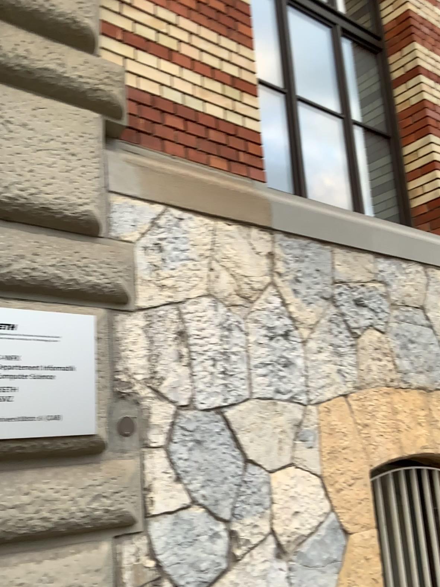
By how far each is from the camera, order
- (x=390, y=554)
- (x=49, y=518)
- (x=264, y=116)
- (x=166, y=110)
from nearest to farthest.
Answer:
(x=49, y=518)
(x=166, y=110)
(x=390, y=554)
(x=264, y=116)

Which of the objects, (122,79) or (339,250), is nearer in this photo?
(122,79)

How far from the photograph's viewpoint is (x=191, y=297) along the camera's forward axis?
8.06 feet

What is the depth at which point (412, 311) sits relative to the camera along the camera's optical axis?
3501 mm

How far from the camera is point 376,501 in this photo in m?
3.01

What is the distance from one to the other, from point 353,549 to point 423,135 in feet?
9.78

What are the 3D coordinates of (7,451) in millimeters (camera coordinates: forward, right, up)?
(1775, -642, -477)

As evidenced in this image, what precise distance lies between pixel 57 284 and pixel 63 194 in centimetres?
33

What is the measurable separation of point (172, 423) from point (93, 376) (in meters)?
0.42

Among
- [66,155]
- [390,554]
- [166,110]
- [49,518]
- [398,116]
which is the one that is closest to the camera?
[49,518]

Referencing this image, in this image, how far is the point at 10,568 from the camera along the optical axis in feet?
5.53

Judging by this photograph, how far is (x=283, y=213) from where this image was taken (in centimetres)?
293

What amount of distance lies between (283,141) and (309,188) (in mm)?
461

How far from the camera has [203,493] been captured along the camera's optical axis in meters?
2.27

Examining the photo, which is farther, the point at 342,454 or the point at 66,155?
the point at 342,454

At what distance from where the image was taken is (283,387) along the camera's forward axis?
2.67 meters

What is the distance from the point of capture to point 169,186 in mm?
2512

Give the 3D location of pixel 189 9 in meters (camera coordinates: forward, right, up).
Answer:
(3.03, -0.16, 1.45)

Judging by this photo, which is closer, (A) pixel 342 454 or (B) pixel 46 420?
(B) pixel 46 420

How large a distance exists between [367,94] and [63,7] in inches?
116

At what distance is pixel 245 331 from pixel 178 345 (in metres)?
0.37

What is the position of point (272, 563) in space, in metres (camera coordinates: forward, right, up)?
(2.40, 0.21, -1.09)

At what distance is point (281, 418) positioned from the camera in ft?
8.60
